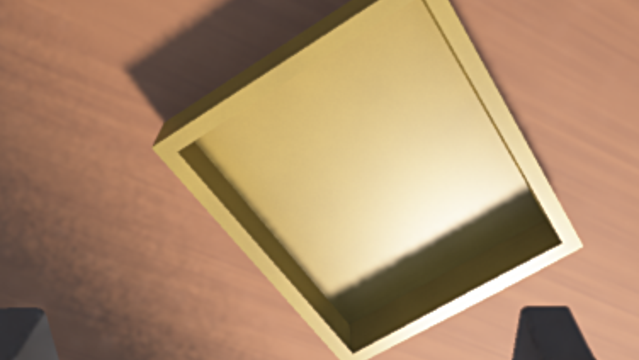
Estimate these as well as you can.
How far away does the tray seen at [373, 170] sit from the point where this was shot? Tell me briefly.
Depth: 9.3 inches.

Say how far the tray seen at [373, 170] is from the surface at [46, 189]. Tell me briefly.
The distance is about 4.9 inches.

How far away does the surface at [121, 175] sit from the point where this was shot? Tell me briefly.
9.3 inches from the camera.

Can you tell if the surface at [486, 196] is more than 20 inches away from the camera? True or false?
False

